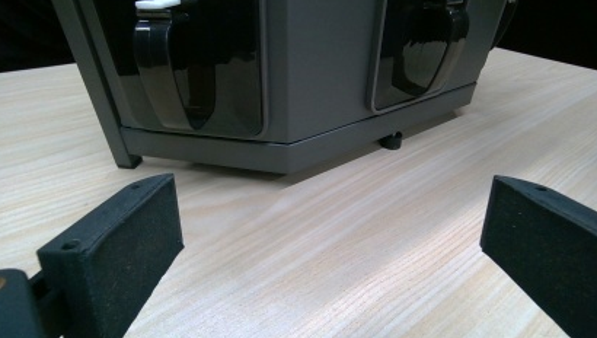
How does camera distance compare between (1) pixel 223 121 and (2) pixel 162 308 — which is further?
(1) pixel 223 121

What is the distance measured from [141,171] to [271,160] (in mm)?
112

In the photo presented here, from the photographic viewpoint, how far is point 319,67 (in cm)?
21.2

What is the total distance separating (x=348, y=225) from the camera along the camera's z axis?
22.1 centimetres

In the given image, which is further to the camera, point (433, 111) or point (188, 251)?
point (433, 111)

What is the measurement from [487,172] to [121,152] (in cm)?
31.3

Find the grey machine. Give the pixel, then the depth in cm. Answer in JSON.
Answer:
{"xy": [313, 76], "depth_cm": 21.3}

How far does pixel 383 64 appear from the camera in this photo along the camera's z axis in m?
0.243

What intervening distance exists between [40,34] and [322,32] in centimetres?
210.7

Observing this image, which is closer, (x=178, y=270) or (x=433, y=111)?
(x=178, y=270)

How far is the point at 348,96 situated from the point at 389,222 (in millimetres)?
98

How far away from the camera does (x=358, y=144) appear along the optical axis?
0.892 feet

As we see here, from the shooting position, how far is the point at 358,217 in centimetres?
22.7

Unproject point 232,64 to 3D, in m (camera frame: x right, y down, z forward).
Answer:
(-0.042, -0.066, 0.200)

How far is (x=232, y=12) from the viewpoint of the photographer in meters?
0.183

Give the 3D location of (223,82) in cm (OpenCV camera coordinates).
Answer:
(-4.9, -5.7, 20.8)

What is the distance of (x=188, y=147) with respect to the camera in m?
0.253

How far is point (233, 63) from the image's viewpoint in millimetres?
200
